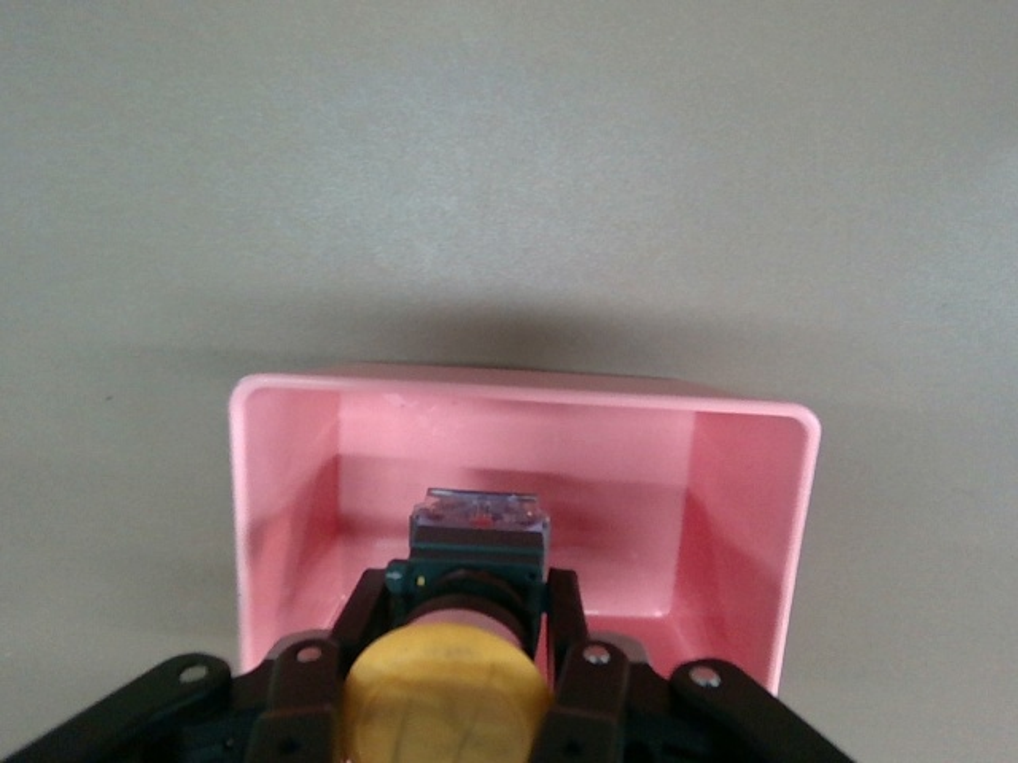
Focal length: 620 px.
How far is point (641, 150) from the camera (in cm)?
20.5
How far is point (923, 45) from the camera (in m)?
0.20
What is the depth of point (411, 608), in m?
0.14
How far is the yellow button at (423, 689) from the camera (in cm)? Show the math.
True span ~ 3.6 cm
Edge pixels: (344, 689), (547, 689)
Apparent span = 547 - 344 = 203 px
Depth = focal length * true span / apparent span = 620 * 3.6 / 203 = 11.0 cm
